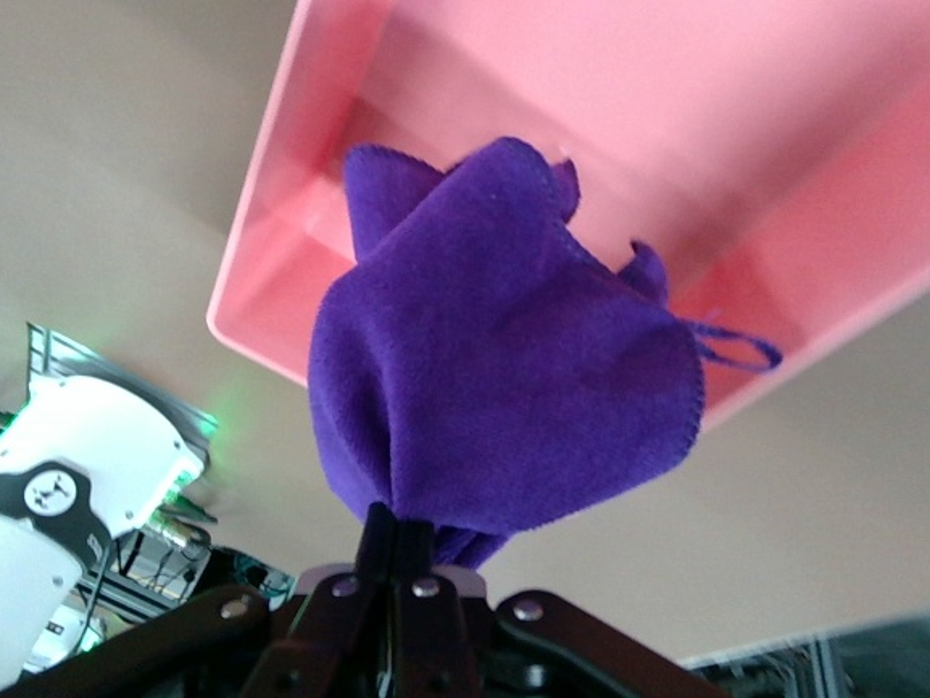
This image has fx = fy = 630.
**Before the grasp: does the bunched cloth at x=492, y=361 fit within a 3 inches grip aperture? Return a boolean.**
false

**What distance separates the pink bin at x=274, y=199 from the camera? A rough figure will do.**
12 inches

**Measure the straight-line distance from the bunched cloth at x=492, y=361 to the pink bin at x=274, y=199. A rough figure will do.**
8 inches

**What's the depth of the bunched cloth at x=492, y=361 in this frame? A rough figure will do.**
6 inches

